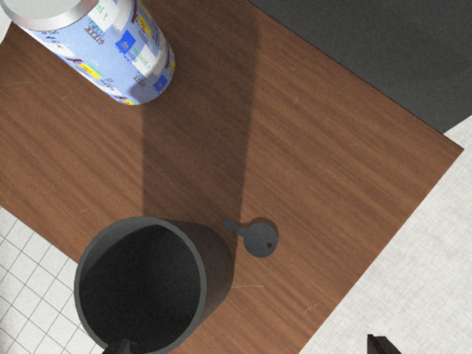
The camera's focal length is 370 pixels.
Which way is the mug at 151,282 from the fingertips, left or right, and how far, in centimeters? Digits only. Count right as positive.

-7.0

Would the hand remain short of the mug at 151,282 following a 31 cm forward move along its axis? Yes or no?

no

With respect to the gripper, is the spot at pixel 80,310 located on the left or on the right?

left

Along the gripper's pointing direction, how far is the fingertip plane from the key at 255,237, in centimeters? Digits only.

14.8

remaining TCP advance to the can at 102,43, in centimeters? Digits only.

10.6

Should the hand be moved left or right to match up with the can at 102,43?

left

